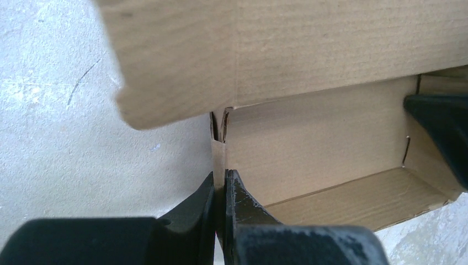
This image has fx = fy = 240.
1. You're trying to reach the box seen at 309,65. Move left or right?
right
